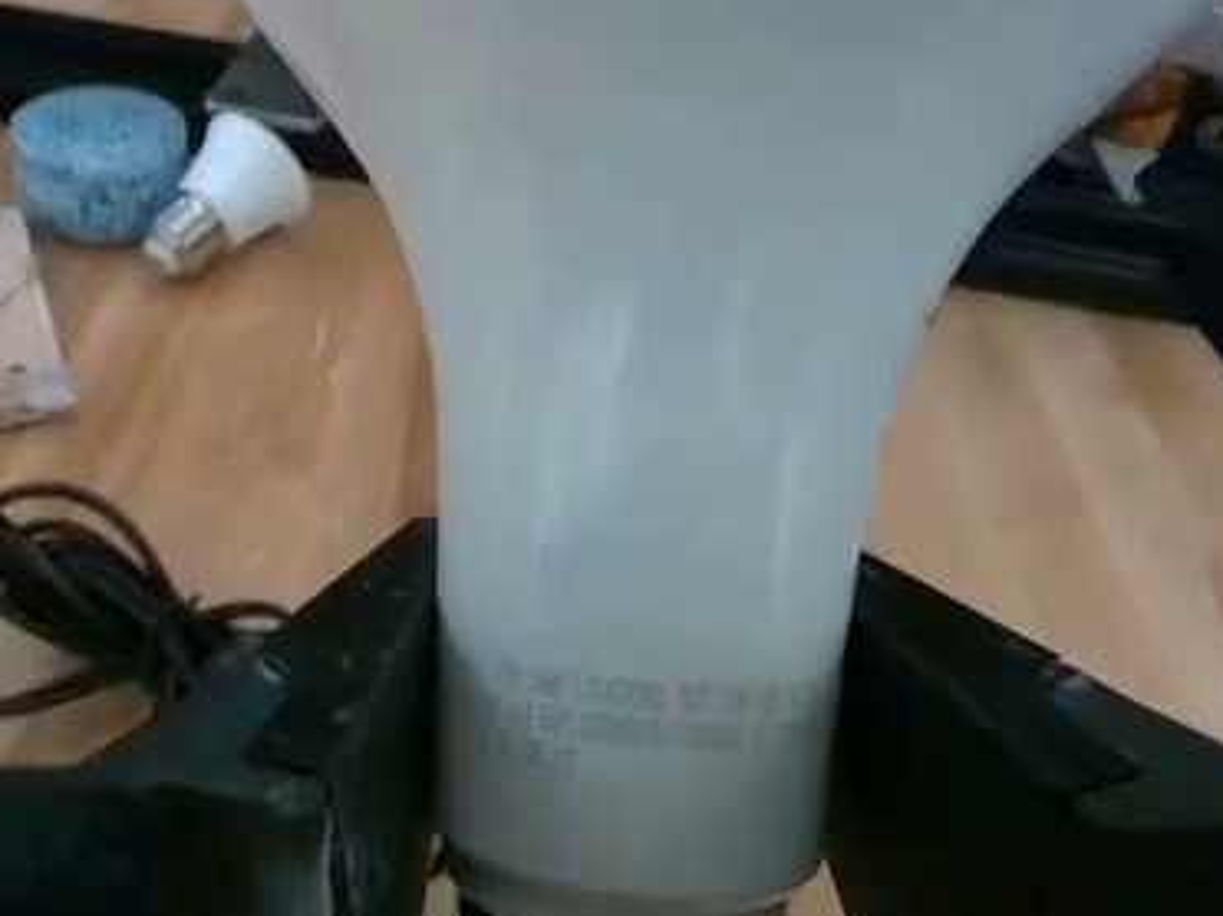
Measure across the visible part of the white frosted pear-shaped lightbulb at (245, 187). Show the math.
True size ≈ 5.5 cm
Edges: (200, 267), (275, 136)
Size in pixels = √((275 − 200)² + (267 − 136)²) = 151 px
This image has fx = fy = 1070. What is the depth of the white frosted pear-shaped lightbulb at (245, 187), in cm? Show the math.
Distance = focal length × true size / size in pixels = 1070 × 5.5 / 151 = 39.0 cm
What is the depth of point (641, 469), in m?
0.076
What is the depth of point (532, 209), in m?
0.074
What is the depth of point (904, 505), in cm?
35.5
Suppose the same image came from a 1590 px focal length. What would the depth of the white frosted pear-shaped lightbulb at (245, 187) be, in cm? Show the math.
Distance = focal length × true size / size in pixels = 1590 × 5.5 / 151 = 57.9 cm
